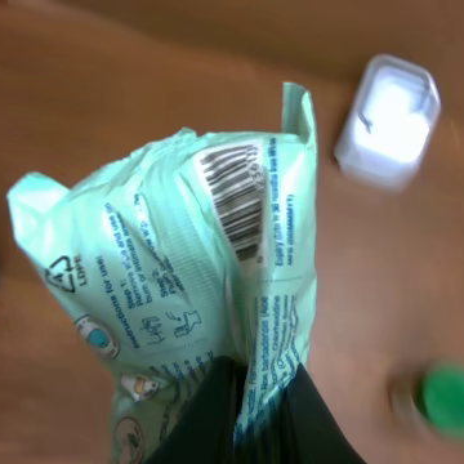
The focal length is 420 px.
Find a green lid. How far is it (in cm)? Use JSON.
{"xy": [451, 395], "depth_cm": 40.5}
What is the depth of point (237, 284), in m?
0.09
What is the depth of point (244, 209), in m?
0.09
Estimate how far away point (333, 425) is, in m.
0.07
